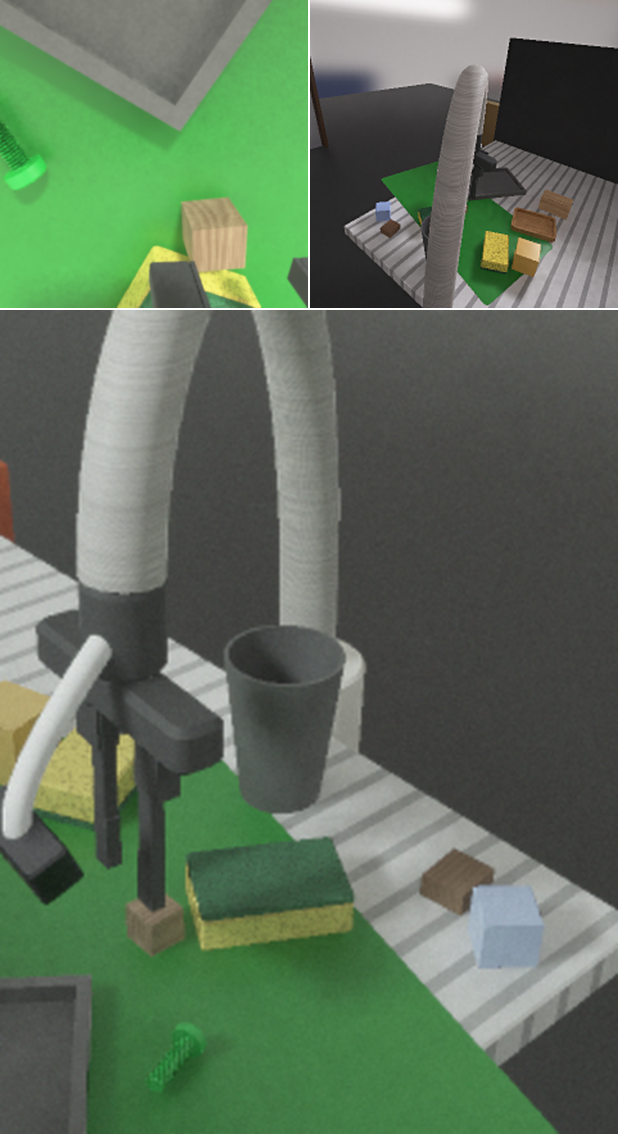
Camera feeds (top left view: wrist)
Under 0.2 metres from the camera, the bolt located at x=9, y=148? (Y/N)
Y
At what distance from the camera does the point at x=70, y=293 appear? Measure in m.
0.171 metres
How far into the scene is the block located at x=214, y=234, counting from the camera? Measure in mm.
134 millimetres
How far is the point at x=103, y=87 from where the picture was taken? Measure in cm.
12.7 centimetres
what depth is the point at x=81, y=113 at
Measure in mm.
130 millimetres
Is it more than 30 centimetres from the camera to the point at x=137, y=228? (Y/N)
N
